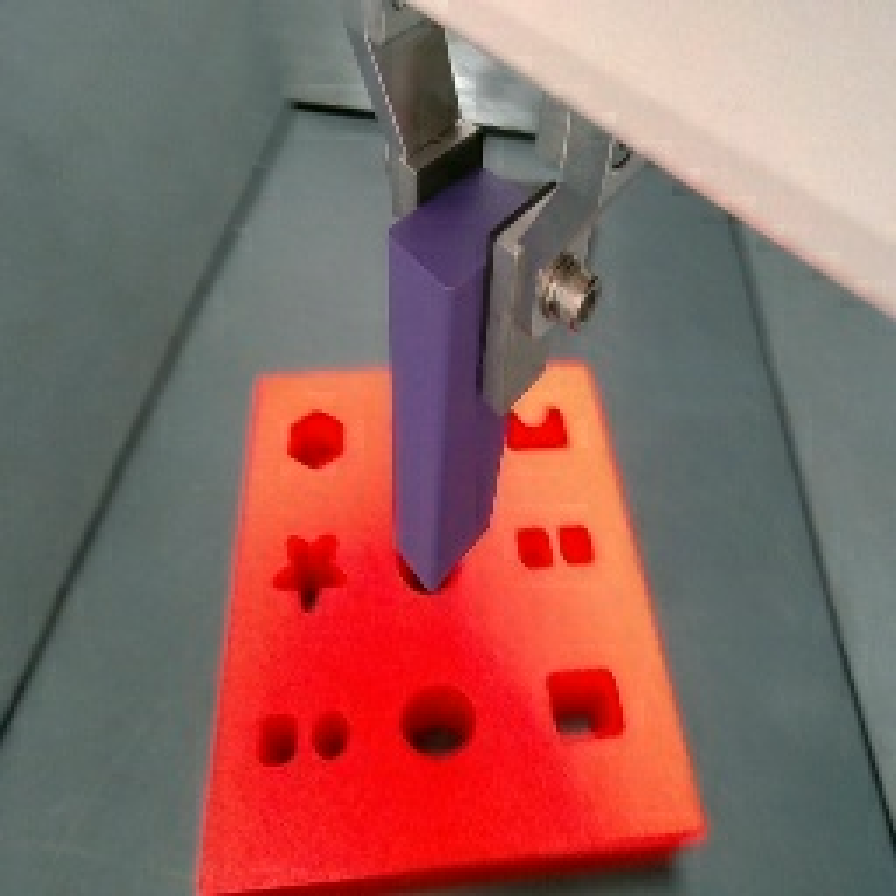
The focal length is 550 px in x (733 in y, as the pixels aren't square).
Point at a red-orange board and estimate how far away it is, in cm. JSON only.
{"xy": [519, 715], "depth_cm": 27.2}
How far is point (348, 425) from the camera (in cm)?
35.4
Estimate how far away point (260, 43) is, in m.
0.61
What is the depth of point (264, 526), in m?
0.32
